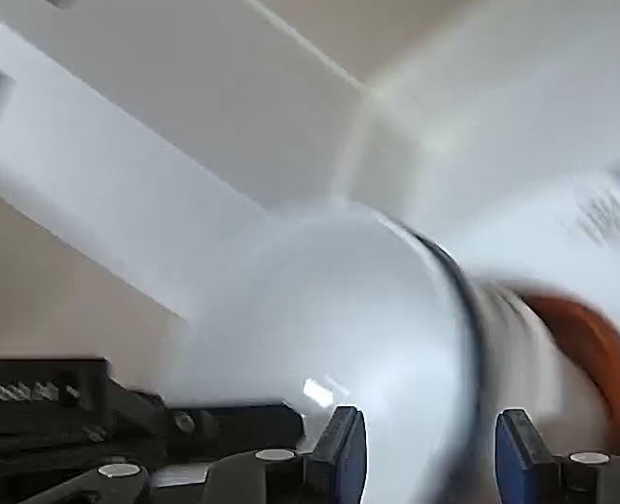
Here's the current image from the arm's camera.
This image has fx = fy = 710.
is pixel (129, 180) more distant from the lens than pixel (282, 476)
A) No
B) Yes
Answer: B) Yes
Of pixel (484, 251) and pixel (446, 192), which has the smaller depth?
A) pixel (446, 192)
B) pixel (484, 251)
Answer: B) pixel (484, 251)
Could you estimate how far pixel (182, 501) is from the camera?
A) 4.9 centimetres
B) 33.9 centimetres
C) 17.7 centimetres
D) 9.3 centimetres
Answer: D) 9.3 centimetres
